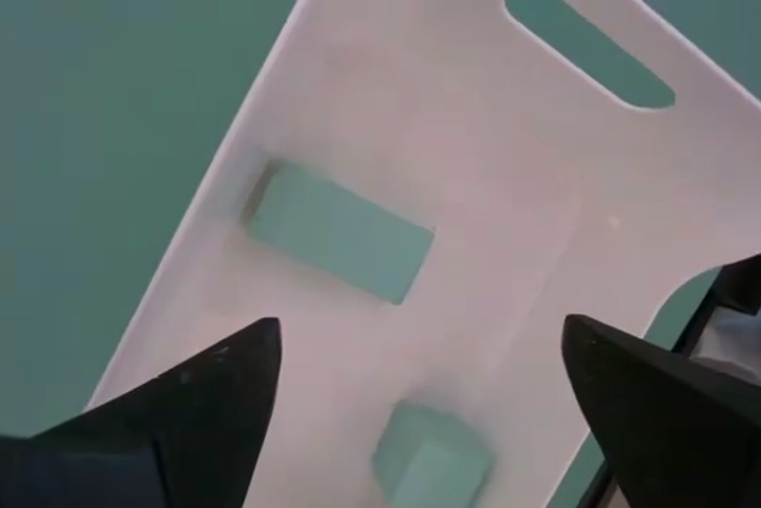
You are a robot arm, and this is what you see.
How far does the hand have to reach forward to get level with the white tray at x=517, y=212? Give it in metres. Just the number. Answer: 0.091
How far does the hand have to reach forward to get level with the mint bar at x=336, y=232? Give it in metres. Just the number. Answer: 0.065
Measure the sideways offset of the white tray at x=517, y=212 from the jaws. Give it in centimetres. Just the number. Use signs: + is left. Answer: -4.8
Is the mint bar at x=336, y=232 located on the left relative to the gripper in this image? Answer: yep
